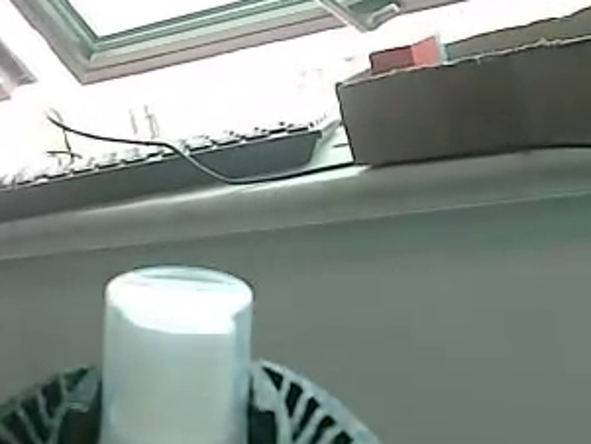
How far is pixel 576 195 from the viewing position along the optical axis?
1.642 ft

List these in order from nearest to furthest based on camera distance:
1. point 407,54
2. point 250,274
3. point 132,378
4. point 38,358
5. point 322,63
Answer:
point 132,378, point 407,54, point 250,274, point 38,358, point 322,63

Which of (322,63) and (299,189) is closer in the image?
(299,189)

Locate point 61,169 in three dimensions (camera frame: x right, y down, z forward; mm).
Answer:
(-160, -36, 595)

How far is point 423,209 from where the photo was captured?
505mm

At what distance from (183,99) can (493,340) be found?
0.632m

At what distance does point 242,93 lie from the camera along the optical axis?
1.048m

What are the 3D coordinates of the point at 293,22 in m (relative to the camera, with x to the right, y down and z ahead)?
(-0.002, -0.216, 0.960)

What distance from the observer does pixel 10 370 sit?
708mm

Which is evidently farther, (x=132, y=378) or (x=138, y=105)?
(x=138, y=105)

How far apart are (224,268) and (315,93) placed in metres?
0.456

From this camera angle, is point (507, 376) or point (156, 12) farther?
point (156, 12)

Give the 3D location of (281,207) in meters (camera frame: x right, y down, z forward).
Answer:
(-0.008, -0.009, 0.529)

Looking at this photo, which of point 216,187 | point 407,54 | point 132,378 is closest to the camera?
point 132,378

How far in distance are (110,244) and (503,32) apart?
28.2 cm

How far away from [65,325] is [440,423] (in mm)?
289

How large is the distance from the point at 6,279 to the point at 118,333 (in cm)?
59.7

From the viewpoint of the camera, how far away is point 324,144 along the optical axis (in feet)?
1.888

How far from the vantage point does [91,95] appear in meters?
1.121

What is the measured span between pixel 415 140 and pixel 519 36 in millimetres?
96

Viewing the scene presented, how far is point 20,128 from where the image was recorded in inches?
45.86

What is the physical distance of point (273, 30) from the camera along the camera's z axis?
3.197ft

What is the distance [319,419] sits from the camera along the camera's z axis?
0.368ft
